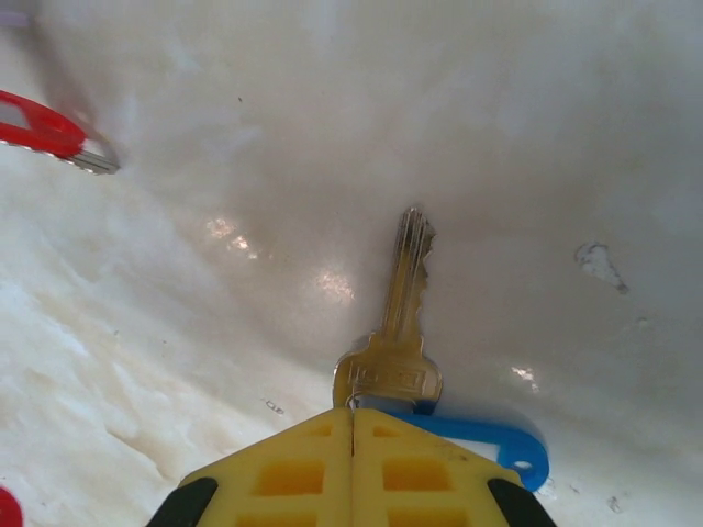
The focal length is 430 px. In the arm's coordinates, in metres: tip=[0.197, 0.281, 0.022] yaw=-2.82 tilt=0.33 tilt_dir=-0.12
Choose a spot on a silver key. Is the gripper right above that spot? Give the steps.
Silver key: pixel (401, 329)
Going straight down, the gripper lands at: (369, 398)
Gap right in the image: about 0.006 m
Gap up in the image: about 0.019 m
Image right, in the arm's axes = (cos(yaw), sin(yaw)) = (cos(-2.82), sin(-2.82)) = (-0.949, -0.316)
Image up, in the arm's axes = (-sin(yaw), cos(yaw)) = (0.316, -0.949)
Move = gap right * image right + gap up * image up = 0.006 * (-0.949, -0.316) + 0.019 * (0.316, -0.949) = (0.000, -0.020) m
Goal = tip + move = (0.197, 0.281) + (0.000, -0.020) = (0.197, 0.261) m
Length of the move = sqrt(0.000^2 + (-0.020)^2) = 0.02000 m
Lined up (within 0.02 m)? 0.02000 >= 0.02, so no
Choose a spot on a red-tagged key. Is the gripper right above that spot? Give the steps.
Red-tagged key: pixel (49, 130)
Going straight down, the gripper lands at: (369, 398)
Gap right in the image: about -0.073 m
Gap up in the image: about 0.062 m
Image right, in the arm's axes = (cos(yaw), sin(yaw)) = (cos(-2.82), sin(-2.82)) = (-0.949, -0.316)
Image up, in the arm's axes = (-sin(yaw), cos(yaw)) = (0.316, -0.949)
Move = gap right * image right + gap up * image up = -0.073 * (-0.949, -0.316) + 0.062 * (0.316, -0.949) = (0.089, -0.036) m
Goal = tip + move = (0.197, 0.281) + (0.089, -0.036) = (0.286, 0.245) m
Length of the move = sqrt(0.089^2 + (-0.036)^2) = 0.096 m
Lined up (within 0.02 m)? 0.096 >= 0.02, so no
